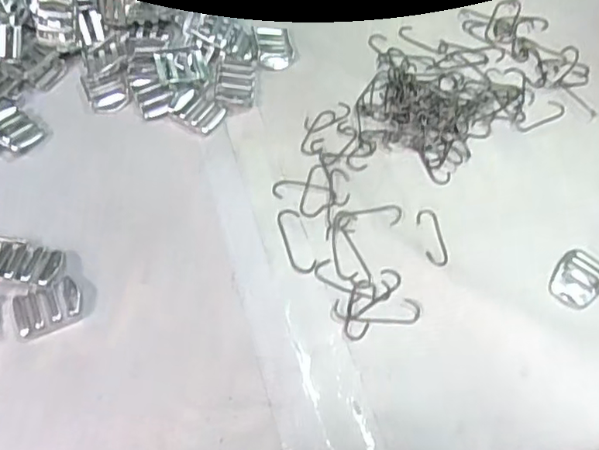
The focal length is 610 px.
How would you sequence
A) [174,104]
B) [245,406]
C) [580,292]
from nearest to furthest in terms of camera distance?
1. [245,406]
2. [580,292]
3. [174,104]

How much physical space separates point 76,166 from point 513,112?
0.324 metres

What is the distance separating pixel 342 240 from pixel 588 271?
16.0 centimetres

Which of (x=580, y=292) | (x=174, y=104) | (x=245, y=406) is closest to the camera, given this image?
(x=245, y=406)

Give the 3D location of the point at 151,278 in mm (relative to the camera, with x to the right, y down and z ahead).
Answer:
(-94, 34, 384)

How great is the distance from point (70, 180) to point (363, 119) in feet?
0.707

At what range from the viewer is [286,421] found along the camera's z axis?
34.4 centimetres

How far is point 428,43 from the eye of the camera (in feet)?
1.629

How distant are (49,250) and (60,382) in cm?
8.6

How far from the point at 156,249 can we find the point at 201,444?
128 mm

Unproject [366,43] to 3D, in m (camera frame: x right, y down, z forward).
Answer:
(0.054, -0.146, 0.493)

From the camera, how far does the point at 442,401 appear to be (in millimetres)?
356

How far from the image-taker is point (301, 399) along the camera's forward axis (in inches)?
13.85

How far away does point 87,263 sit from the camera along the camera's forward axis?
39.0cm

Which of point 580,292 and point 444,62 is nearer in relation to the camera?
point 580,292

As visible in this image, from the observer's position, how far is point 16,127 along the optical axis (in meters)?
0.436

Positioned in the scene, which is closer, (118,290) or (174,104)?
(118,290)

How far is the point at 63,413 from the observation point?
344 mm

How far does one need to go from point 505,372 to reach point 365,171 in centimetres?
16.2

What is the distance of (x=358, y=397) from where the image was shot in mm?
355

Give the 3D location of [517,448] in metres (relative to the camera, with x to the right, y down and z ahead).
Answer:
(0.122, 0.125, 0.345)

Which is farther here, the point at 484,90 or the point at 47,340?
the point at 484,90

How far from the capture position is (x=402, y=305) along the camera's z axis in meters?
0.385
